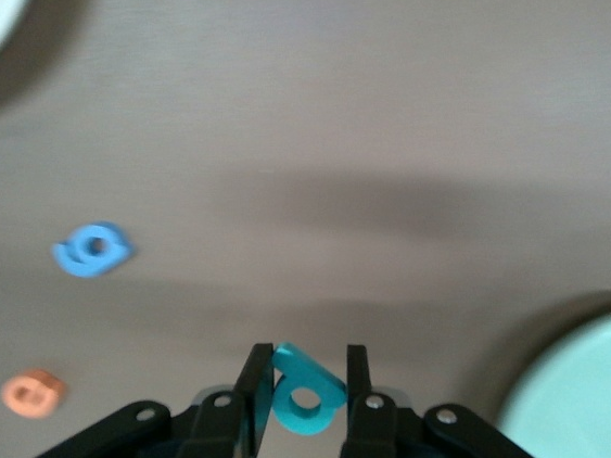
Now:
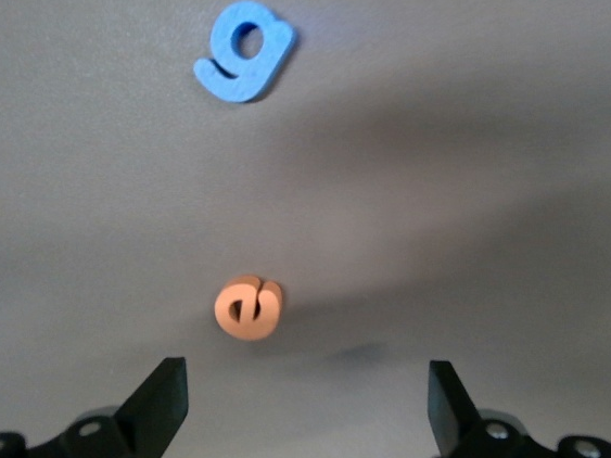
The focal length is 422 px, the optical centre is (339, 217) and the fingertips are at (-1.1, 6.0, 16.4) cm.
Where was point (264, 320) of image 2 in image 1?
[40, 408]
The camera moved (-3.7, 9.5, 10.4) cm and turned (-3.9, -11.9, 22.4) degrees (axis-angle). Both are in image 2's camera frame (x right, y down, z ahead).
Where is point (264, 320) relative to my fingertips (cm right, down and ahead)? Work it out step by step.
In image 1: (40, 408)
Lens distortion: small
Corrected for the turn = (40, 408) rotated by (3.9, 11.9, -22.4) degrees = (236, 430)
Shift in y = 430 − 320 = 110 px
Pixels from centre = 430 − 217 = 213 px
Depth = (focal length × move down − pixels from centre × move ahead) / shift = (422 × 9.5 − 213 × 10.4) / 110 = (4009 − 2215.2) / 110 = 1793.8 / 110 = 16.3 cm
Right of the camera = (x − centre x) × depth / focal length = (264 − 339) × 16.3 / 422 = -2.9 cm
Down from the camera = (y − centre y) × depth / focal length = (320 − 217) × 16.3 / 422 = 4.0 cm
Offset = (right, down, depth) − fingertips = (-2.9, 4.0, 16.3) − (-1.1, 6.0, 16.4) = (-1.8, -2.0, -0.1) cm
Between the fingers? no
